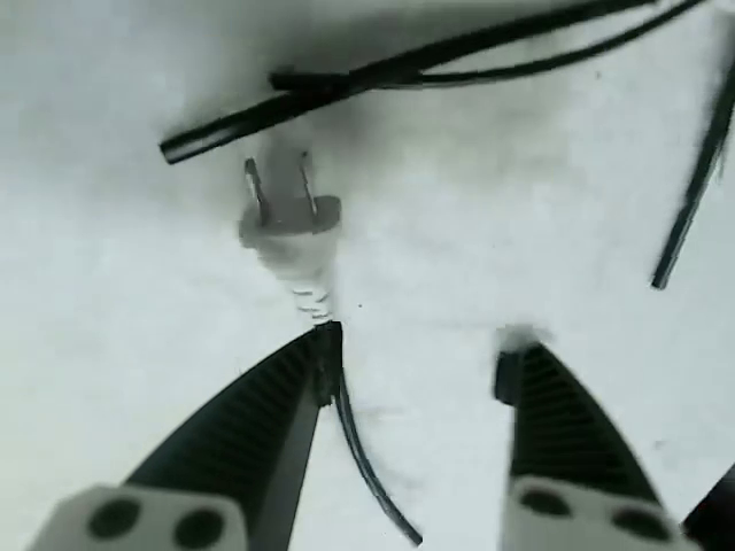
**Question:** Depth estimate for pixel (404, 271), please. (Unit: millimeters) No need to be exact. Digits only.
**Answer:** 174

**Question:** In terms of distance from the camera, by what margin does pixel (335, 194) exceed pixel (198, 454)? (Unit: millimeters) No need to be exact. Digits only.
**Answer:** 55

**Question:** What's nearer the camera in this picture, pixel (123, 436) or pixel (190, 137)?
**Answer:** pixel (190, 137)

**Question:** Could you estimate how far pixel (149, 75) is from the camera? (Unit: millimeters) No need to be exact. Digits only.
**Answer:** 107

**Question:** Please report the distance between the lens and pixel (380, 25). (Unit: millimeters) No need to be exact. Digits only.
**Answer:** 123

**Question:** Estimate how far pixel (335, 194) lies from pixel (198, 454) in the physical scene. (Unit: millimeters) No need to be exact. Digits only.
**Answer:** 78

